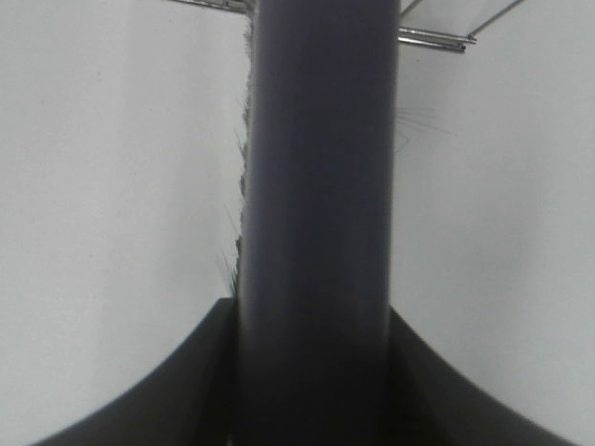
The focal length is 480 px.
Query: Taking 100 millimeters as the threshold, is point <70, 253> beyond it from the camera?
Result: yes
Query: Tell me the distance between the camera and point <454, 438>. [millimeters] Leave out the unit.
Result: 64
Query: Is point <437, 272> nearer to the camera than point <22, 155>, or the other way round?
Result: point <22, 155>
Query: how far away is point <135, 389> from the camera in this shot
[millimeters] Leave out the unit.
Result: 78
Query: Give the depth of point <223, 264> relative to the camera. [millimeters] Leave out the unit.
Result: 220
Query: Estimate the camera's range to point <414, 176>. [millimeters] Leave out the unit.
Result: 229
